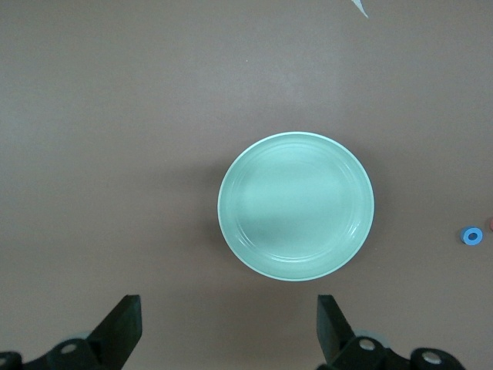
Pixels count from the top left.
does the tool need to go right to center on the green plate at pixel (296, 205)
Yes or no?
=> Yes.
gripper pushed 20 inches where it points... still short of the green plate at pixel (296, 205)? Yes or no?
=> No.
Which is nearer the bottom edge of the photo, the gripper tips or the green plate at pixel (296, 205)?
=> The gripper tips.
